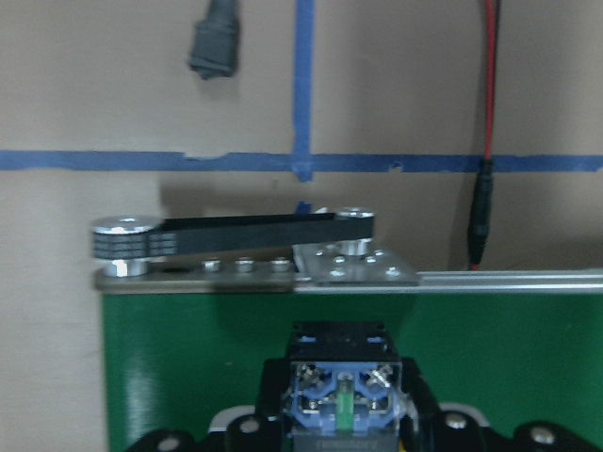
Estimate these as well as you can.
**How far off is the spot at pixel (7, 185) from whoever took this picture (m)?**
0.227 m

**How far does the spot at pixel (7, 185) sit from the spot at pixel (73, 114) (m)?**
0.052 m

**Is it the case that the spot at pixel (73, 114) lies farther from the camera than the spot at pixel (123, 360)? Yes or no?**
yes

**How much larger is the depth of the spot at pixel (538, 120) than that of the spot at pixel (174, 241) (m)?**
0.075 m

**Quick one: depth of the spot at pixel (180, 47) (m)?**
0.222 m

